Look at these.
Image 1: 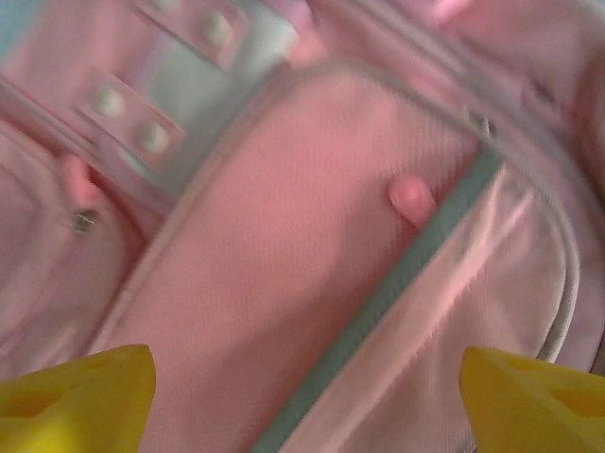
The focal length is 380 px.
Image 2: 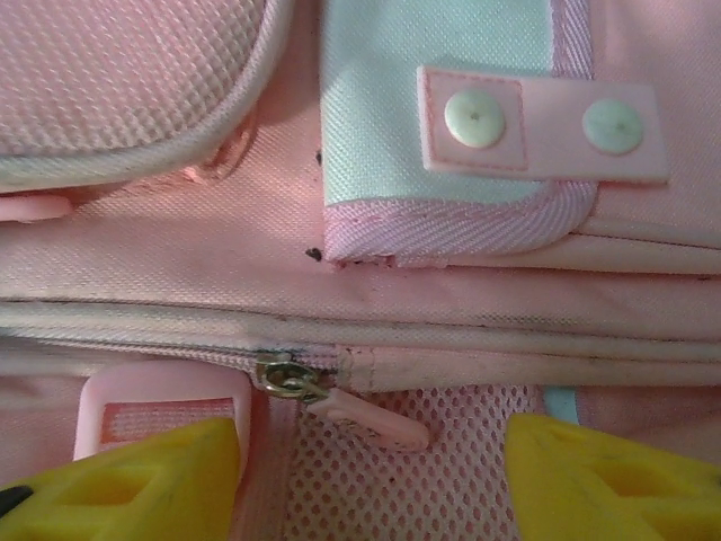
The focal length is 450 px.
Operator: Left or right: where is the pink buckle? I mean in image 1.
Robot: Left
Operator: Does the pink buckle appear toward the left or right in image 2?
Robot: Right
